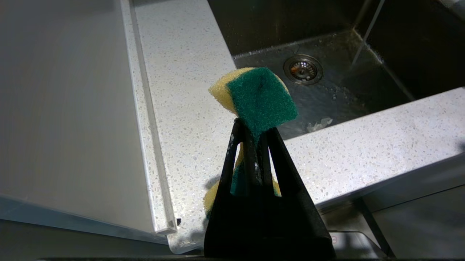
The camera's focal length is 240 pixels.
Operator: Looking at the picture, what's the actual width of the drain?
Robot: 0.116 meters.
